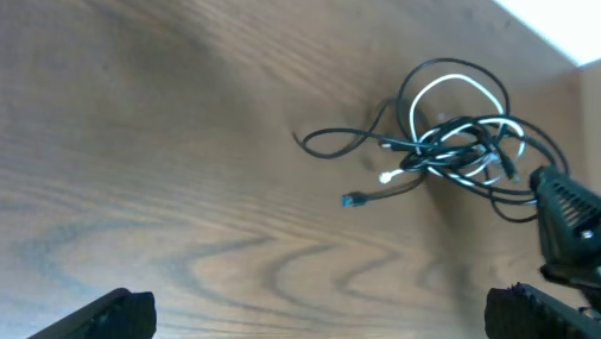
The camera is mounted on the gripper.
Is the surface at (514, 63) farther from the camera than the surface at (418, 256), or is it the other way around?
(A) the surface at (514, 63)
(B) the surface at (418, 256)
(A) the surface at (514, 63)

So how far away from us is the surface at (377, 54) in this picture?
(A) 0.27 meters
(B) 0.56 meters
(B) 0.56 meters

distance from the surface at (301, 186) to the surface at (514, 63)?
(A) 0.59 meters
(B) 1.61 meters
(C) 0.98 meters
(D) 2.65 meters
(A) 0.59 meters

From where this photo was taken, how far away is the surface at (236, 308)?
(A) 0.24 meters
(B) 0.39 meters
(B) 0.39 meters

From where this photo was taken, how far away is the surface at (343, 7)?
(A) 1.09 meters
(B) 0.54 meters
(B) 0.54 meters

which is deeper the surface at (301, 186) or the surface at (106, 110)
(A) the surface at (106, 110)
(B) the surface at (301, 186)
(B) the surface at (301, 186)

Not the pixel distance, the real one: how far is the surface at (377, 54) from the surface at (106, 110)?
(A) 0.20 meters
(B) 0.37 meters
(B) 0.37 meters

